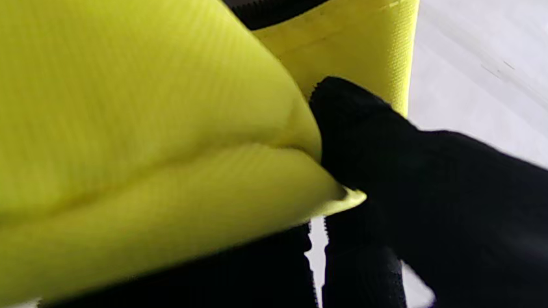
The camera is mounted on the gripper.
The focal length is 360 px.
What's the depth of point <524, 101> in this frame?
59.3 cm
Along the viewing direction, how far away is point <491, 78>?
59.3 cm
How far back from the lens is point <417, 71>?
57.4 cm
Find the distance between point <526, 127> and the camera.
58.2 cm
